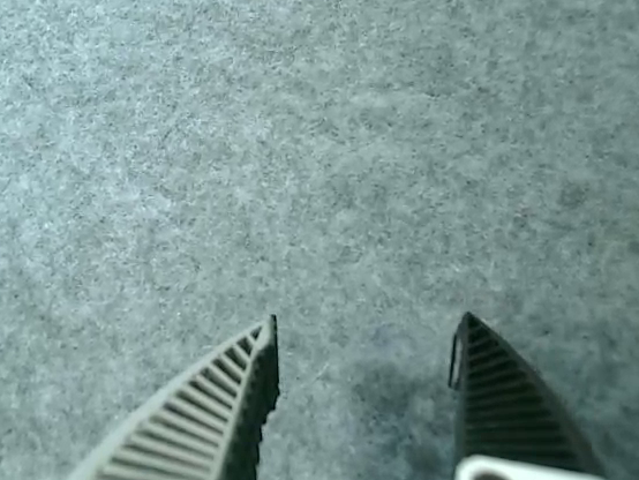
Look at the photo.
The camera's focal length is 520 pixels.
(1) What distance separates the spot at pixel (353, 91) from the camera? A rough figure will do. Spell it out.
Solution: nineteen centimetres
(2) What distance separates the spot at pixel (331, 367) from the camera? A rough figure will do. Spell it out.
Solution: sixteen centimetres
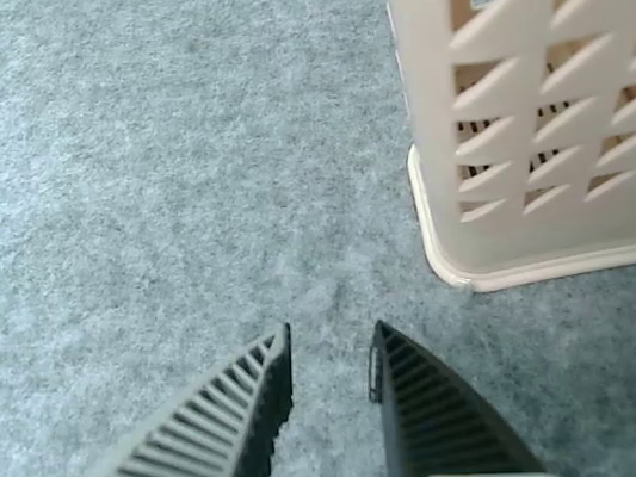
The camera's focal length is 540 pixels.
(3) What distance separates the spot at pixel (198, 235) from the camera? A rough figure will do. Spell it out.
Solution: twenty-two centimetres
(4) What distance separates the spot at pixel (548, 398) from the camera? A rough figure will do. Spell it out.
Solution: fifteen centimetres
